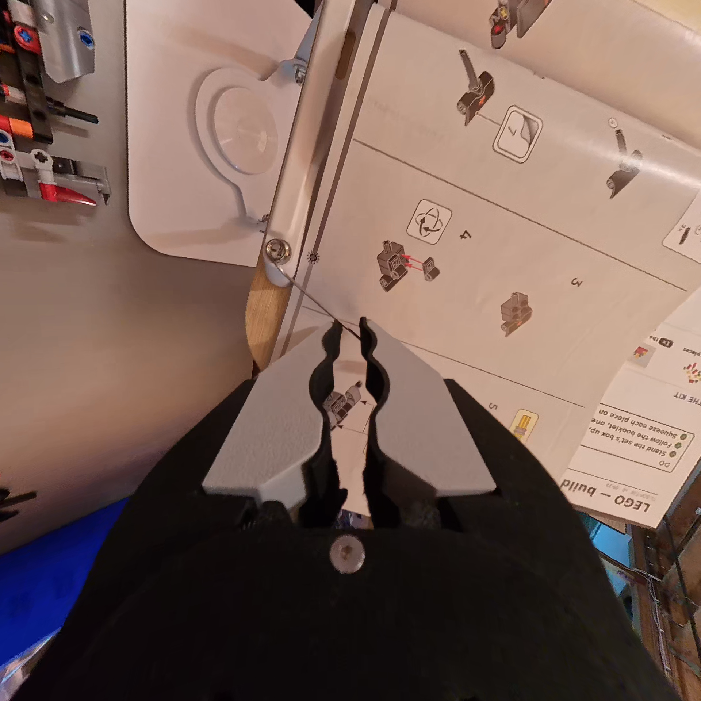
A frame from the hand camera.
Q1. Which lies at the greater depth: the surface at [593, 47] or the surface at [617, 278]?
1. the surface at [593, 47]
2. the surface at [617, 278]
A1. 2.

Q2. Which lies at the greater depth: the surface at [259, 398] or the booklet at pixel [493, 227]?
1. the surface at [259, 398]
2. the booklet at pixel [493, 227]
A2. 2.

Q3. Which lies at the greater depth: the surface at [52, 520] or the surface at [7, 209]?
1. the surface at [7, 209]
2. the surface at [52, 520]
A3. 2.

